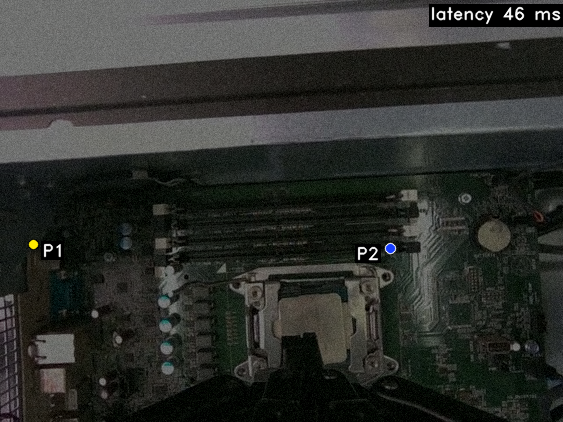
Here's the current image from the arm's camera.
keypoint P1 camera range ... 17.6 cm
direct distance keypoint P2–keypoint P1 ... 19.7 cm
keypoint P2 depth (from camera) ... 21.4 cm
